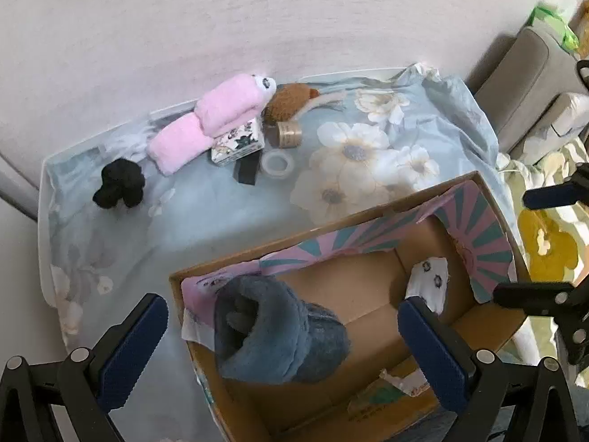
**Question:** Give me the range from the camera to the pale blue floral cloth seen at (x=406, y=134). Answer in centimetres. Format: JSON
**Answer:** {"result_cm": 39.4}

**Question:** The white tape roll seen at (x=272, y=160): how wide? Answer in centimetres. Format: JSON
**Answer:** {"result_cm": 4.2}

**Question:** Which of the cardboard box seen at (x=287, y=433) and the white tape roll seen at (x=272, y=160) is at the greater distance from the camera? Format: JSON
**Answer:** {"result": "white tape roll"}

